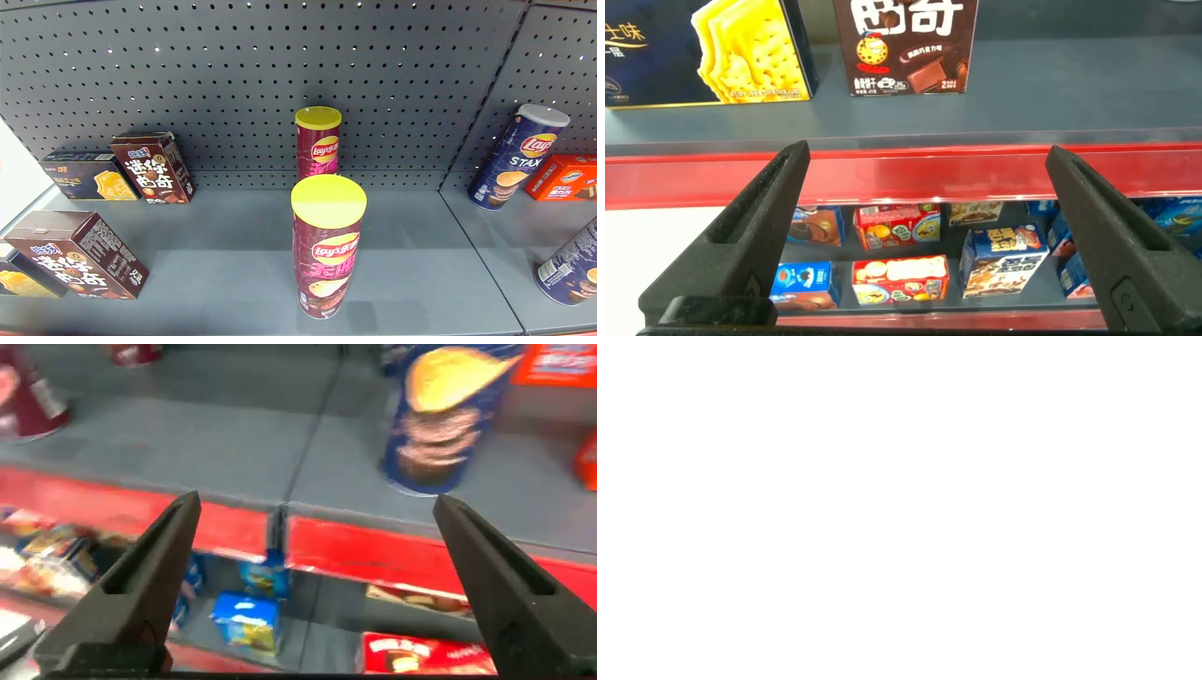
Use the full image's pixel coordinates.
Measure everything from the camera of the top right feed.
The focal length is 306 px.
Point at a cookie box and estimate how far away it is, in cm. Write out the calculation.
Pixel: (904, 42)
Edge pixels: (842, 48), (971, 48)
Span in the image = 971 - 842 = 129 px
Physical span ~ 8.8 cm
Distance = focal length * physical span / span in the image = 306 * 8.8 / 129 = 20.9 cm
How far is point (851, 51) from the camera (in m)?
0.208
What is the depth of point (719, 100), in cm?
23.6
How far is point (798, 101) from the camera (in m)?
0.236
